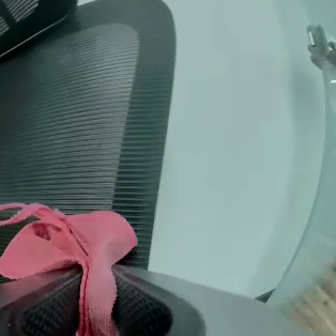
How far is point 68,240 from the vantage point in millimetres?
82

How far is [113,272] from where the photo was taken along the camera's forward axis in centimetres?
8.0

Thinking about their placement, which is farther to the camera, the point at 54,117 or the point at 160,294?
the point at 54,117

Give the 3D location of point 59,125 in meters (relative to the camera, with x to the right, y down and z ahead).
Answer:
(-0.095, -0.042, 0.123)

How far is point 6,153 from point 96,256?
5.48 inches

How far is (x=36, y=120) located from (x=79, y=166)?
0.233ft

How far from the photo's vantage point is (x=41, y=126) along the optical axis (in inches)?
4.70

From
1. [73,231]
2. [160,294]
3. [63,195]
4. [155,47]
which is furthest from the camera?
[155,47]

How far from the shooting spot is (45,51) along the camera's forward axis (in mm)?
127

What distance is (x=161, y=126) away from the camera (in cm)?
14.0

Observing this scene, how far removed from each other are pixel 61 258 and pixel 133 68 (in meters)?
0.173

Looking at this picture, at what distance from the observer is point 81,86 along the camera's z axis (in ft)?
0.437

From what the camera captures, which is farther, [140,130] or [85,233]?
[140,130]

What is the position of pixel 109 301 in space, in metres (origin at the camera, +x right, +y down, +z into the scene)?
(-0.029, 0.082, 0.076)

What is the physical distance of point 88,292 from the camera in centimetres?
7.2

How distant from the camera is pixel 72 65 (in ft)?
0.435

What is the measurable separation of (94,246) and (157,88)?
0.138 m
